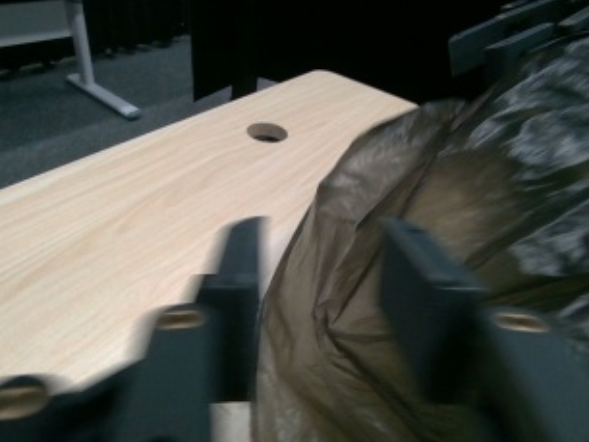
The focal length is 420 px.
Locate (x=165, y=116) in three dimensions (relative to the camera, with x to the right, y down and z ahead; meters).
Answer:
(-0.576, -0.463, 1.851)

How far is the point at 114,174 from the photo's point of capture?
39.6cm

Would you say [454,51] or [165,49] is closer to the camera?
[454,51]

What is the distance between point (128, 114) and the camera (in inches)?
69.81

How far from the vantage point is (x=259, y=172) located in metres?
0.43

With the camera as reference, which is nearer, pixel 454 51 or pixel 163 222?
pixel 454 51

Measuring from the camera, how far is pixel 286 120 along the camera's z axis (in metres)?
0.54

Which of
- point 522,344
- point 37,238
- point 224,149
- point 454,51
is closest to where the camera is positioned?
point 522,344

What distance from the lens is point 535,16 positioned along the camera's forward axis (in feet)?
0.94

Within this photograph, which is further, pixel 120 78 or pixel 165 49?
pixel 165 49

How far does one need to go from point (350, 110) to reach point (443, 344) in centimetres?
54.5

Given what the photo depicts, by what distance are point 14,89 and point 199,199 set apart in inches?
77.92

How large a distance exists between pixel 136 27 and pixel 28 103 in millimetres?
836

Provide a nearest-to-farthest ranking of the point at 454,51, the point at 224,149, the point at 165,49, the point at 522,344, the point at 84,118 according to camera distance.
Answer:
the point at 522,344 → the point at 454,51 → the point at 224,149 → the point at 84,118 → the point at 165,49

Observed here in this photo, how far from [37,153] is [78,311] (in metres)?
1.51

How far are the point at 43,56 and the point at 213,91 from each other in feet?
3.56

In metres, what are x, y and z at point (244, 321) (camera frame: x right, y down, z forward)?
(-0.009, 0.018, 0.074)

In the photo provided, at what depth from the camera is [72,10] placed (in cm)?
173.2

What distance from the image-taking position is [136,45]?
94.29 inches

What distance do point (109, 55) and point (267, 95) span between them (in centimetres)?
211.1

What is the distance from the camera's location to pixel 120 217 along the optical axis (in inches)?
13.88

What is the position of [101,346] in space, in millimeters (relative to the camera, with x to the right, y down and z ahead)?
(-122, 79, 259)

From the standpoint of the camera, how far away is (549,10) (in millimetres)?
283
